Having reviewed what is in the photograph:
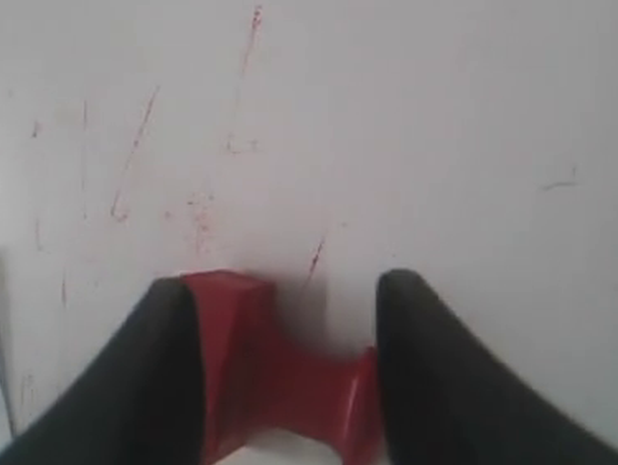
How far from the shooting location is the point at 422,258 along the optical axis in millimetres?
191

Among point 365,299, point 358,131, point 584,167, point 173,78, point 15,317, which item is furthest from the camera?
point 15,317

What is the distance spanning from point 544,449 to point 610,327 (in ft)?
0.338

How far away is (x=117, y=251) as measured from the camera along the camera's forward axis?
9.09 inches

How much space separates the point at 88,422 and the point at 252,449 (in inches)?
5.25

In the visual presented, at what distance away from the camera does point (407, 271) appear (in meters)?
0.190

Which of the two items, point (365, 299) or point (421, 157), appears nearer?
point (365, 299)

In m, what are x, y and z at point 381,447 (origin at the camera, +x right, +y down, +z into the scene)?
(0.008, 0.023, 0.093)

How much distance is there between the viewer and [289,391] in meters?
0.192

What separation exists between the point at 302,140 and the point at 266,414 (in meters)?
0.067

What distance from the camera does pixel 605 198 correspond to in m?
0.173

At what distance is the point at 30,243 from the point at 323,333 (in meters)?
0.102

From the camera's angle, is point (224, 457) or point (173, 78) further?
point (173, 78)

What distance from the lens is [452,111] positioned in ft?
0.621

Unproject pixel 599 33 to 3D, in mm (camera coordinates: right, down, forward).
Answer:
(62, -43, 175)

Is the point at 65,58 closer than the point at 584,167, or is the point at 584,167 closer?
the point at 584,167

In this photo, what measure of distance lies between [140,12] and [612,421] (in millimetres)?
162

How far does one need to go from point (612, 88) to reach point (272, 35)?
86 millimetres

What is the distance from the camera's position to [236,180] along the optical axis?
0.704ft

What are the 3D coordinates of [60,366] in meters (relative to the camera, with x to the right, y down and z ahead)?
(-0.072, 0.039, 0.239)

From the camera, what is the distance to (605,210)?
173mm

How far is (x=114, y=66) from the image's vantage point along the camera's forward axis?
236 millimetres

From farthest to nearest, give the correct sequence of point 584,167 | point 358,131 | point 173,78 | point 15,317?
point 15,317
point 173,78
point 358,131
point 584,167
